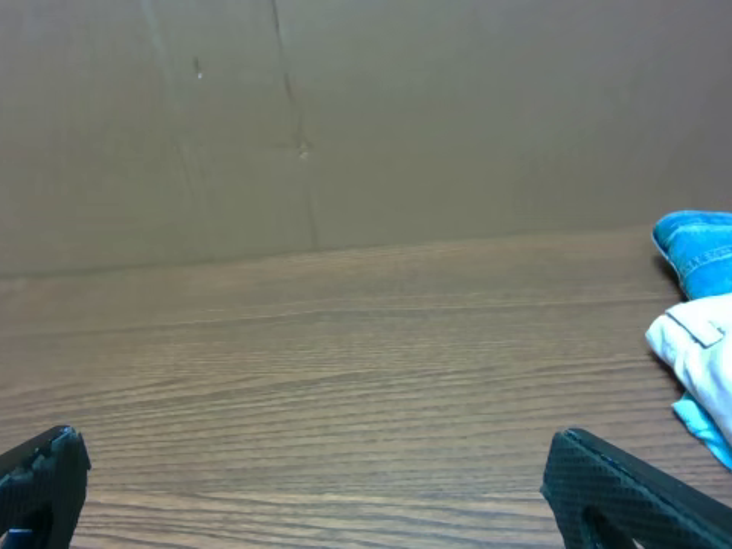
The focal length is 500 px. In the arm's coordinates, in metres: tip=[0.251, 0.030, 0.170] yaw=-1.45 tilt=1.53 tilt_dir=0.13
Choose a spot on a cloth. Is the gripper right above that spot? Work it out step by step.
Cloth: pixel (728, 340)
Going straight down, the gripper lands: below the picture
Gap right in the picture ≈ 0.232 m
Gap up in the picture ≈ 0.180 m
Picture right, in the arm's axes = (cos(yaw), sin(yaw)) = (cos(-1.45), sin(-1.45)) = (0.121, -0.993)
Picture up, in the arm's axes = (-sin(yaw), cos(yaw)) = (0.993, 0.121)
Move = gap right × picture right + gap up × picture up = 0.232 × (0.121, -0.993) + 0.180 × (0.993, 0.121) = (0.207, -0.209) m
New position = tip + move = (0.251, 0.030) + (0.207, -0.209) = (0.458, -0.179) m
Distance to move = √(0.207² + (-0.209)²) = 0.294 m
Lined up (within 0.02 m)? 0.294 ≥ 0.02, so no
